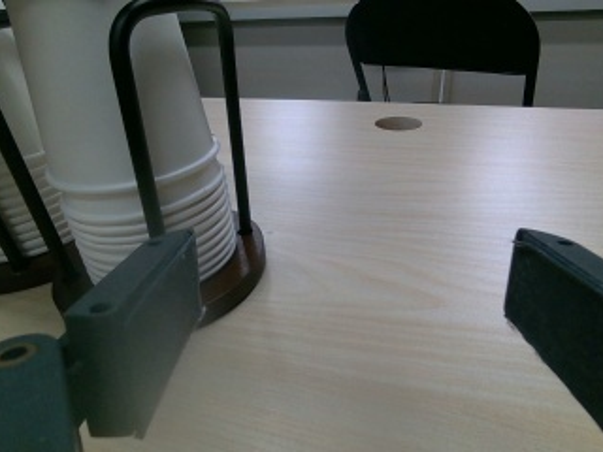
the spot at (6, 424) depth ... 48 mm
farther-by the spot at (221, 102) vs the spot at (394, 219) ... 288 mm
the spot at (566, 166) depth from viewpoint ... 310 mm
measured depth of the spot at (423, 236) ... 241 mm
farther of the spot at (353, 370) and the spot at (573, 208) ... The spot at (573, 208)
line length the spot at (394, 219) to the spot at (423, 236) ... 25 mm
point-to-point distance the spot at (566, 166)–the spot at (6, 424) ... 363 mm
